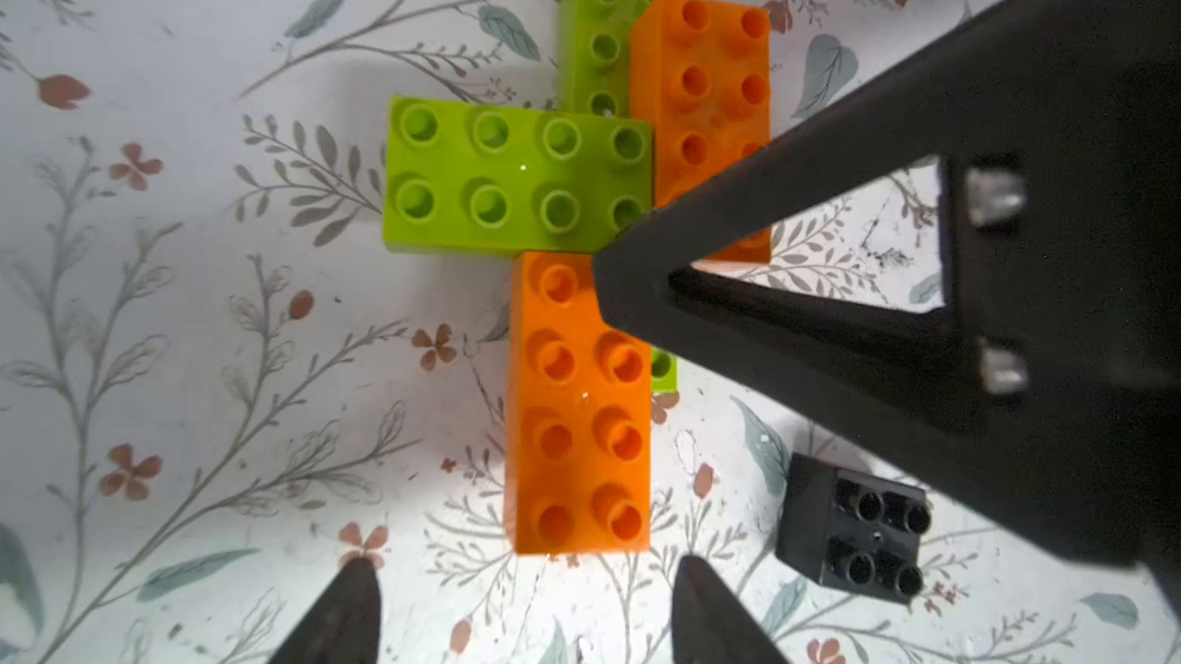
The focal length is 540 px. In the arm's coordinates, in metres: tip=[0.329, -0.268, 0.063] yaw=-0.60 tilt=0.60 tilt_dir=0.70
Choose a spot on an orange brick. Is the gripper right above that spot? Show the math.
Orange brick: pixel (579, 376)
Going straight down, the gripper lands at: (516, 540)
Error right in the picture ≈ 0.014 m
Error up in the picture ≈ 0.033 m
Picture right, in the arm's axes = (cos(yaw), sin(yaw)) = (cos(-0.60), sin(-0.60)) = (0.825, -0.565)
Picture up, in the arm's axes = (-sin(yaw), cos(yaw)) = (0.565, 0.825)
Move = error right * picture right + error up * picture up = 0.014 * (0.825, -0.565) + 0.033 * (0.565, 0.825) = (0.030, 0.019) m
Goal = tip + move = (0.329, -0.268) + (0.030, 0.019) = (0.359, -0.249) m
Length of the move = sqrt(0.030^2 + 0.019^2) = 0.036 m
Lined up (within 0.02 m)? 0.036 >= 0.02, so no
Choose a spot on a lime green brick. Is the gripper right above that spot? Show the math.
Lime green brick: pixel (504, 179)
Going straight down, the gripper lands at: (516, 540)
Error right in the picture ≈ -0.003 m
Error up in the picture ≈ 0.075 m
Picture right, in the arm's axes = (cos(yaw), sin(yaw)) = (cos(-0.60), sin(-0.60)) = (0.825, -0.565)
Picture up, in the arm's axes = (-sin(yaw), cos(yaw)) = (0.565, 0.825)
Move = error right * picture right + error up * picture up = -0.003 * (0.825, -0.565) + 0.075 * (0.565, 0.825) = (0.040, 0.064) m
Goal = tip + move = (0.329, -0.268) + (0.040, 0.064) = (0.369, -0.204) m
Length of the move = sqrt(0.040^2 + 0.064^2) = 0.075 m
Lined up (within 0.02 m)? 0.075 >= 0.02, so no
